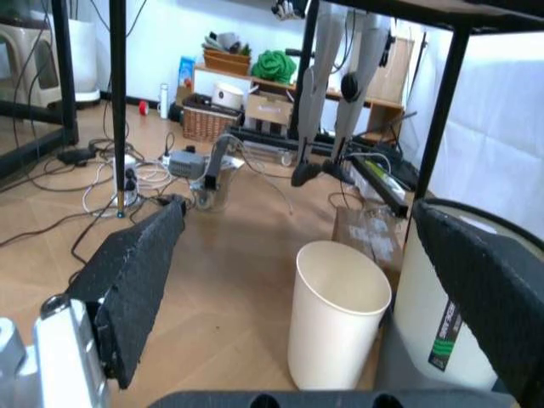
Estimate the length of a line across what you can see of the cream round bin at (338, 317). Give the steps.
Real span ~ 19.8 cm
Edge pixels: (292, 313), (379, 321)
Span in the image = sqrt((379 - 292)**2 + (321 - 313)**2) = 87 px
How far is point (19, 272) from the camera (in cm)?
84.7
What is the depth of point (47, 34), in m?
1.88
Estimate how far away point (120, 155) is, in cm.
105.5
